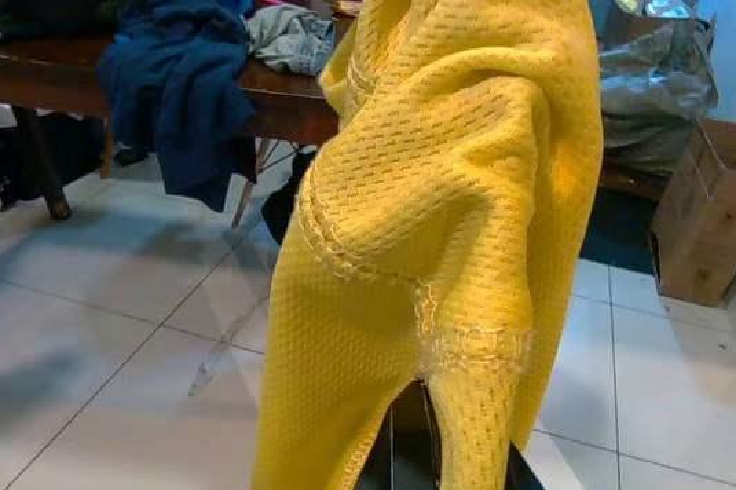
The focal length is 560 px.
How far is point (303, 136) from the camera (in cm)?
81.5
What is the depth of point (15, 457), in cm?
103.1
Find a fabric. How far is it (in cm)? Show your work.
Location: (168, 72)
Opposite edges: (109, 105), (249, 105)
Apparent size = 249 - 109 = 140 px
Real size ≈ 19.6 cm
Distance from the camera = focal length * real size / apparent size = 560 * 19.6 / 140 = 78.4 cm
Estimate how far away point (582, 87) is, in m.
0.091
